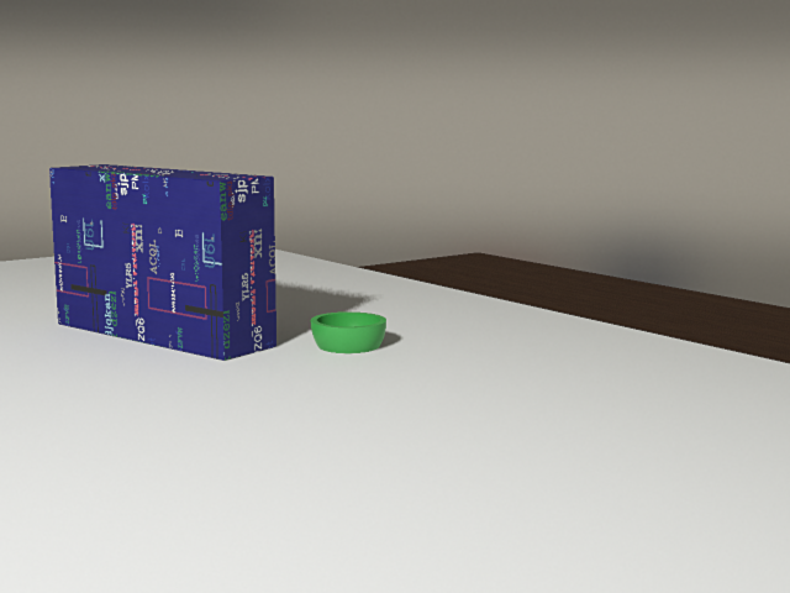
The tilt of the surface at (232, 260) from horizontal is 90°.
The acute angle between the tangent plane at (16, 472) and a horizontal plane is 0°.
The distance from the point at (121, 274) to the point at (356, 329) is 19.2 centimeters.
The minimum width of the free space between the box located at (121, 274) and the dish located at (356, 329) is 2.6 centimeters.
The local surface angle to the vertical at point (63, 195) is 0°.
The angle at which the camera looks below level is 11°.
